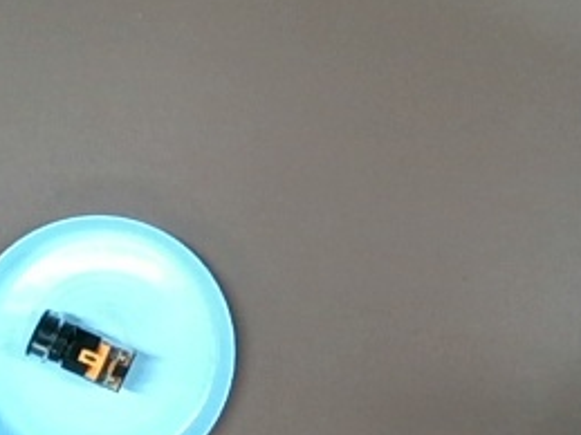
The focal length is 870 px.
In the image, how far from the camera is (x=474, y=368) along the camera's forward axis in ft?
1.999

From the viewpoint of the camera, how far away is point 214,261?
61.1 centimetres

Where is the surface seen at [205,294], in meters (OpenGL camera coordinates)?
(-0.059, -0.054, -0.596)

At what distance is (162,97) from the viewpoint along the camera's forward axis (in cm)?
62.2

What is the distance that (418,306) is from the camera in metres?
0.613

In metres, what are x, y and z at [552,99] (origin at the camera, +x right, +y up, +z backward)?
(0.189, 0.084, -0.633)

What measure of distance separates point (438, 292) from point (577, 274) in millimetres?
101

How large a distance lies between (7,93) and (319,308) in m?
0.266

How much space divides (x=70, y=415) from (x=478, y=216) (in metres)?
0.319

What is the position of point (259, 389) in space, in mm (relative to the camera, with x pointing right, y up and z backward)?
(-22, -120, -602)

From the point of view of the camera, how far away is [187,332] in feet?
1.966

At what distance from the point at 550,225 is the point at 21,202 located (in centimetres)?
37.5

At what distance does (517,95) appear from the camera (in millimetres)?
632

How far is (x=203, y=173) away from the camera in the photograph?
61.7 cm

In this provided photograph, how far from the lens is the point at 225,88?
624mm

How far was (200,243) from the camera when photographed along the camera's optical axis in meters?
0.611

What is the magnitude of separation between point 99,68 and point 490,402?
363 mm

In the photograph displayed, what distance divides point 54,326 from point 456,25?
351 millimetres
